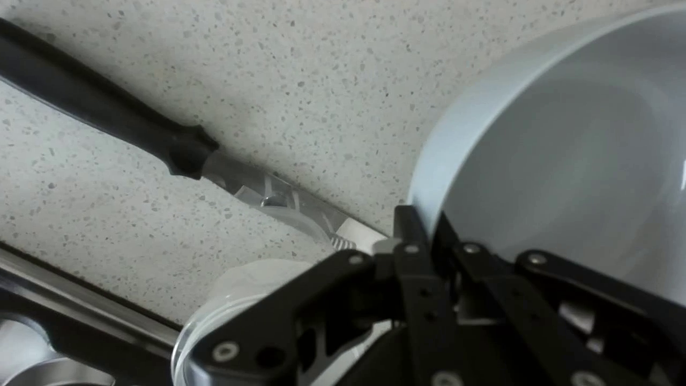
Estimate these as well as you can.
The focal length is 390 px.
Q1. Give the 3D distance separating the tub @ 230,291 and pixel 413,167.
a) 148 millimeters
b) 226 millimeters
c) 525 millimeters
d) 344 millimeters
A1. a

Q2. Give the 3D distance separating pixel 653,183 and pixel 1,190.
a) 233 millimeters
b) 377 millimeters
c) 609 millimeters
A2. b

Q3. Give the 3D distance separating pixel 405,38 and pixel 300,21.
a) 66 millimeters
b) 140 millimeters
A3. a

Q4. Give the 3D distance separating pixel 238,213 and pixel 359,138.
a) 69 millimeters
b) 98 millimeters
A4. b

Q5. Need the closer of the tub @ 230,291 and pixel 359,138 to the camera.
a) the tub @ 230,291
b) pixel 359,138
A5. a

